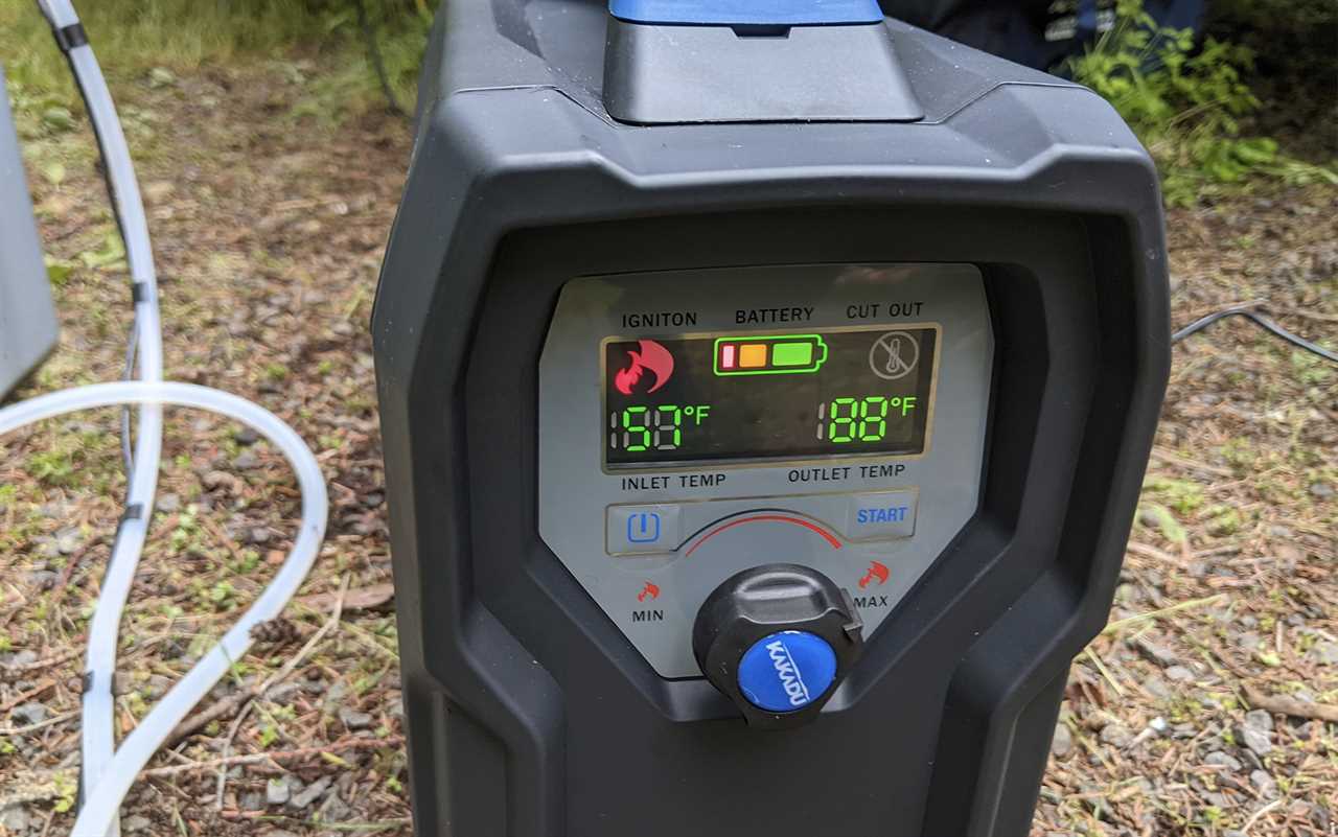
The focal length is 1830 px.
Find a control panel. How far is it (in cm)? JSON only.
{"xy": [760, 440], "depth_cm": 45.8}
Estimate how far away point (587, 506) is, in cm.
45.6
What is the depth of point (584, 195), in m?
0.394
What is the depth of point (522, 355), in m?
0.423
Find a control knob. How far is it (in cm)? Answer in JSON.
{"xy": [778, 642], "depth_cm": 44.7}
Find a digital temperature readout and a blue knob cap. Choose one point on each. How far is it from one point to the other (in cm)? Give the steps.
Digital temperature readout: at (768, 395), depth ≈ 45.3 cm
Blue knob cap: at (787, 670), depth ≈ 44.8 cm
Gap in the image plane ≈ 6.8 cm
Depth gap = 45.3 - 44.8 = 0.5 cm
Distance = √(gap in the image plane² + depth gap²) = √(6.8² + 0.5²) = 6.8 cm
